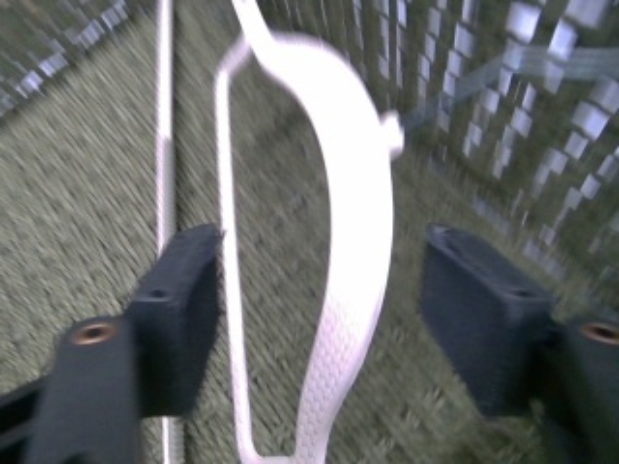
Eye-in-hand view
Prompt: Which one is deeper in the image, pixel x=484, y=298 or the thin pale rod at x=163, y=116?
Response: thin pale rod at x=163, y=116

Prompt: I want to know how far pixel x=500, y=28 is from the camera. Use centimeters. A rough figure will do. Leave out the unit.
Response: 11

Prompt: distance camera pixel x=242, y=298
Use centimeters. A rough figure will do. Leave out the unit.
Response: 19

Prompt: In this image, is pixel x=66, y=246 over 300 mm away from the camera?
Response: Nope

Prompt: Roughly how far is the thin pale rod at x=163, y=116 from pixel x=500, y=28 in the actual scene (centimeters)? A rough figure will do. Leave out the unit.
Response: 18

